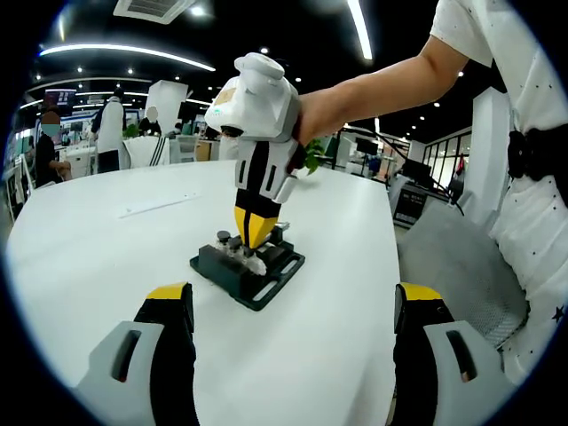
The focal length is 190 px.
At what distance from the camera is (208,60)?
308.5 centimetres

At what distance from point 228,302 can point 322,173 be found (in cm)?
131.5

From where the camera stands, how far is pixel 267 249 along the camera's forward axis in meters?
0.295

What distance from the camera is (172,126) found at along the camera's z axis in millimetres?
4310

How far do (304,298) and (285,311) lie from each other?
0.038 meters

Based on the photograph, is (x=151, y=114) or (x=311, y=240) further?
(x=151, y=114)

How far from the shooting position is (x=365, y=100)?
0.607 ft

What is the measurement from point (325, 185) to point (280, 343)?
0.907 metres

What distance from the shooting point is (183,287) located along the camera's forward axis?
3.38 inches

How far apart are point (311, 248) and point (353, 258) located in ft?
0.300

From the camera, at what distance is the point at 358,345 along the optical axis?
0.553ft

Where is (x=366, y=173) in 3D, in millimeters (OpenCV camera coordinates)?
(1809, -813, 4212)

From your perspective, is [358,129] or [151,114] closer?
[151,114]

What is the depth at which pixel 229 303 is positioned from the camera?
0.676 ft

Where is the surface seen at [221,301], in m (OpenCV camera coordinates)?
(-0.089, 0.119, 0.205)

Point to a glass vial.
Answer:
(254, 259)

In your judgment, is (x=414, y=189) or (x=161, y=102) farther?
(x=161, y=102)

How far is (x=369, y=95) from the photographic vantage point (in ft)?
0.594
